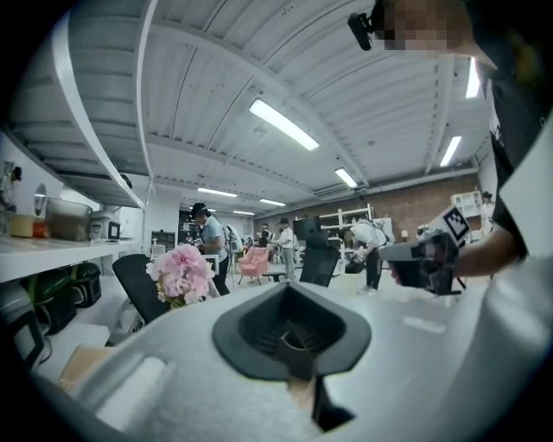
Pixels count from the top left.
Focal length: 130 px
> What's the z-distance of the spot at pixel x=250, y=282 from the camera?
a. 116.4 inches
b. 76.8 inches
a.
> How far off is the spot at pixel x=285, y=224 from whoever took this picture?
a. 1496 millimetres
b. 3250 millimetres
b.
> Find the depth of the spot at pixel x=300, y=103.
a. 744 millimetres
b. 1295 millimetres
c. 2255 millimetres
b.
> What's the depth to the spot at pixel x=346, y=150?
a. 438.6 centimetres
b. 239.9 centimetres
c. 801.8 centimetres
b.
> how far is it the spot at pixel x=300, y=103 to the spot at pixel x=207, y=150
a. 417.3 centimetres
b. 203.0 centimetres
b.
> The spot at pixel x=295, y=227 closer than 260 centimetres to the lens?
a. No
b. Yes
a.
